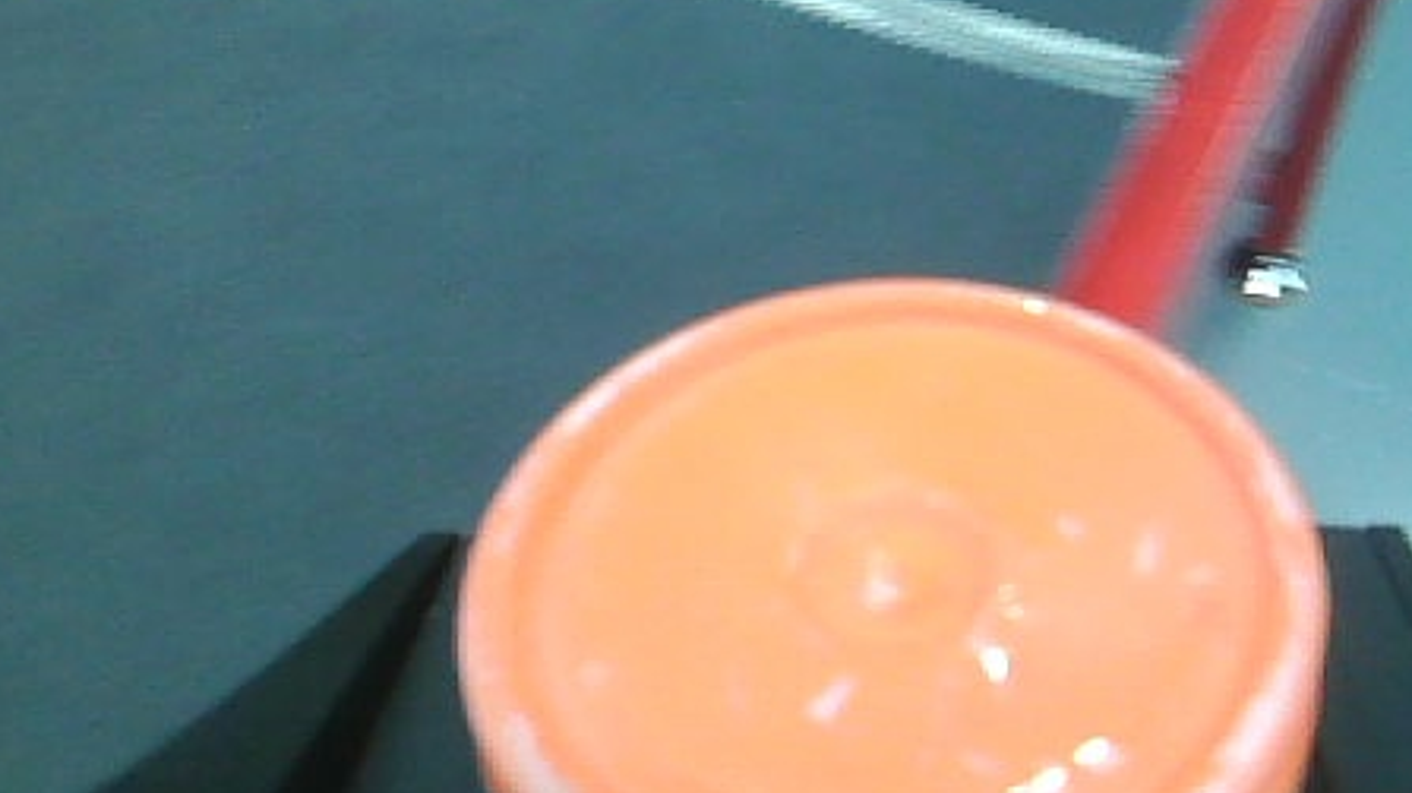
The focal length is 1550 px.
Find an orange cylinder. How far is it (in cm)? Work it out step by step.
Pixel: (895, 605)
Edges: (459, 647), (1321, 647)
Size in pixels = 1321 − 459 = 862 px
Physical size ≈ 4.6 cm
Distance from the camera = focal length × physical size / size in pixels = 1550 × 4.6 / 862 = 8.3 cm
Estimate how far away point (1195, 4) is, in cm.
60.6
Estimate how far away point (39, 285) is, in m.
0.480
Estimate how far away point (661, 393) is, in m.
0.097
